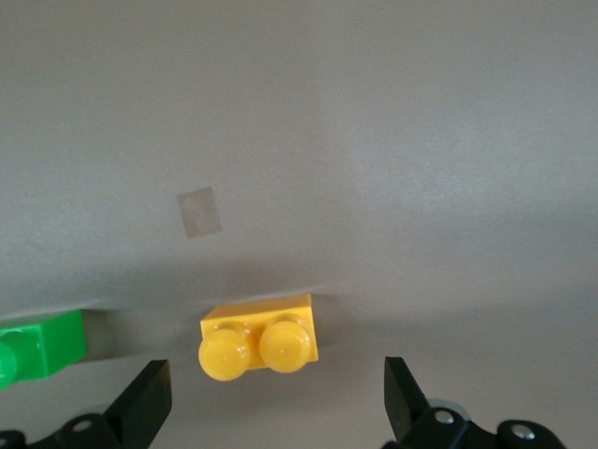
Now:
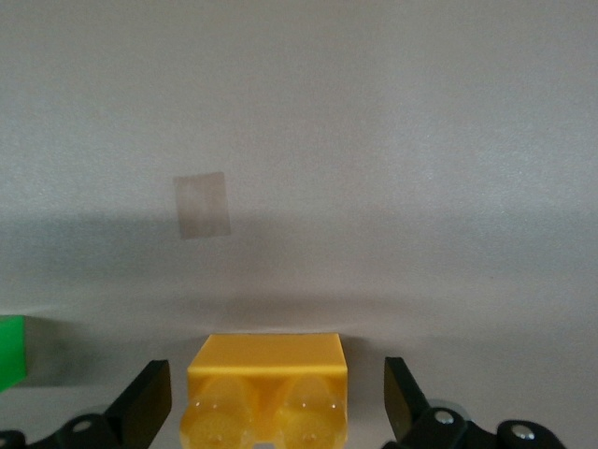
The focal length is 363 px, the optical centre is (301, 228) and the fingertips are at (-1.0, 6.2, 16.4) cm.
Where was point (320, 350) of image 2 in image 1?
[293, 302]
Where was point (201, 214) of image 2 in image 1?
[199, 219]
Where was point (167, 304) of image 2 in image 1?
[183, 287]
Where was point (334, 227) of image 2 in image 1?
[296, 216]
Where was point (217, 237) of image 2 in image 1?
[213, 233]
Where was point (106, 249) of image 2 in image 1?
[135, 253]
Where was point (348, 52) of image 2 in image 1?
[289, 90]
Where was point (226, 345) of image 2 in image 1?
[227, 308]
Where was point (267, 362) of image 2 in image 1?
[255, 312]
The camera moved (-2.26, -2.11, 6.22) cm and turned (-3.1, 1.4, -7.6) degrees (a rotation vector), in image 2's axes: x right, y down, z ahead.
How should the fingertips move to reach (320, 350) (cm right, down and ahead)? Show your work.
Same point in image 1: (293, 302)
Lens distortion: small
Corrected for the turn = (293, 302) rotated by (3.1, -1.4, 7.6) degrees = (276, 280)
Parallax in y = 280 - 350 = -70 px
Pixels from centre = 280 - 228 = 52 px
Depth = (focal length * move down - pixels from centre * move ahead) / parallax = (363 * (-2.11) - 52 * 6.22) / (-70) = (-765.93 - 323.44) / (-70) = -1089.37 / (-70) = 15.6 cm
Right of the camera = (x - centre x) * depth / focal length = (320 - 301) * 15.6 / 363 = 0.8 cm
Down from the camera = (y - centre y) * depth / focal length = (350 - 228) * 15.6 / 363 = 5.2 cm
Offset = (right, down, depth) - fingertips = (0.8, 5.2, 15.6) - (-1.0, 6.2, 16.4) = (1.8, -1.0, -0.8) cm
Between the fingers? maybe
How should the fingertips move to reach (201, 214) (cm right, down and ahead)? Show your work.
Same point in image 1: (199, 219)
Lens distortion: small
Corrected for the turn = (199, 219) rotated by (3.1, -1.4, 7.6) degrees = (192, 185)
Parallax in y = 185 - 214 = -29 px
Pixels from centre = 185 - 228 = -43 px
Depth = (focal length * move down - pixels from centre * move ahead) / parallax = (363 * (-2.11) - (-43) * 6.22) / (-29) = (-765.93 - (-267.46)) / (-29) = -498.47 / (-29) = 17.2 cm
Right of the camera = (x - centre x) * depth / focal length = (201 - 301) * 17.2 / 363 = -4.7 cm
Down from the camera = (y - centre y) * depth / focal length = (214 - 228) * 17.2 / 363 = -0.7 cm
Offset = (right, down, depth) - fingertips = (-4.7, -0.7, 17.2) - (-1.0, 6.2, 16.4) = (-3.7, -6.9, 0.8) cm
Between the fingers? no
